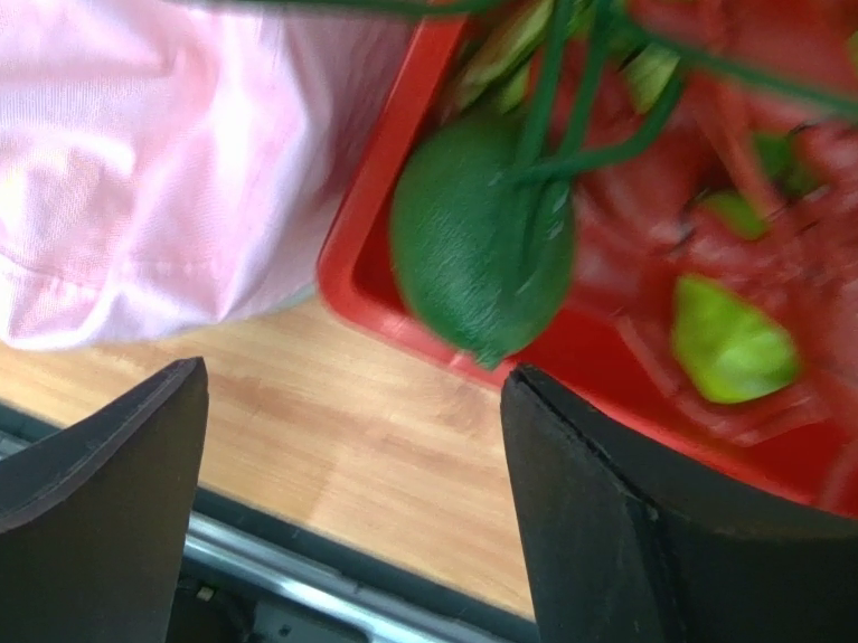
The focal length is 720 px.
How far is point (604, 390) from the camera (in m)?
0.27
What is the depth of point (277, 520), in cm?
40.8
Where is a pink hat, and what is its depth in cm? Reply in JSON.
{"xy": [85, 140], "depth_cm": 23.3}
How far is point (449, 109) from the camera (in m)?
0.26
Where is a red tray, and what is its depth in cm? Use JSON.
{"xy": [577, 352], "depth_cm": 28.8}
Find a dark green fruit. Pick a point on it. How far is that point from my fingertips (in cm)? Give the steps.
Where the fingertips would meet: at (349, 376), depth ≈ 14.9 cm
Dark green fruit: at (482, 229), depth ≈ 22.3 cm
Forward = object depth - fingertip depth = 22.3 - 14.9 = 7.4 cm
Right of the fingertips ≈ 4.1 cm
Down from the fingertips ≈ -3.7 cm
Straight-line distance = √(forward² + right² + down²) = √(7.4² + 4.1² + (-3.7)²) = 9.2 cm
